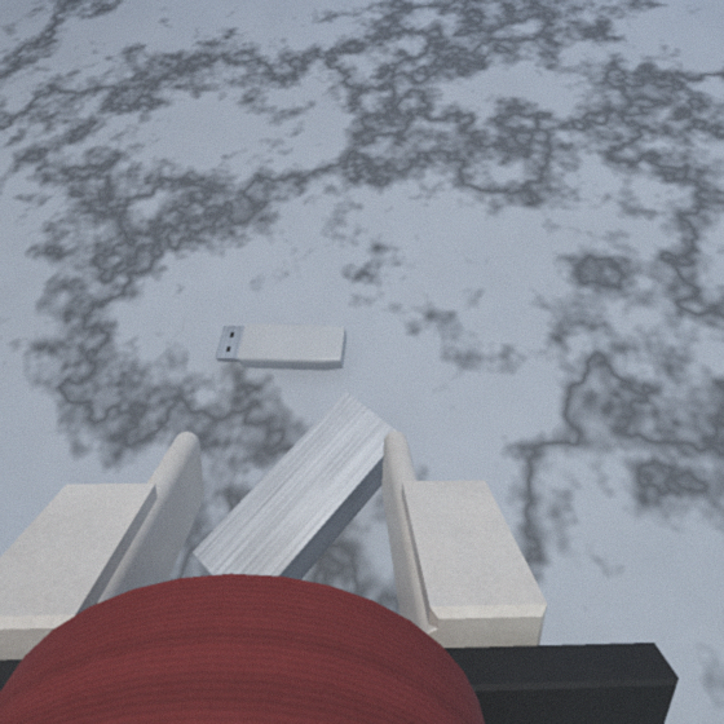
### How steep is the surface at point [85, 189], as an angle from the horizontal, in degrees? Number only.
0

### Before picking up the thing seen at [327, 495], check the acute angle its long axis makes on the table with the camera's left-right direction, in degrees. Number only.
48

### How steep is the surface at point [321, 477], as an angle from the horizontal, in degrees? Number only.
0

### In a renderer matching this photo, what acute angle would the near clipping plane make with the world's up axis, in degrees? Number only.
60

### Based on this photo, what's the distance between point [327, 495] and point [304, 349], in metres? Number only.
0.06

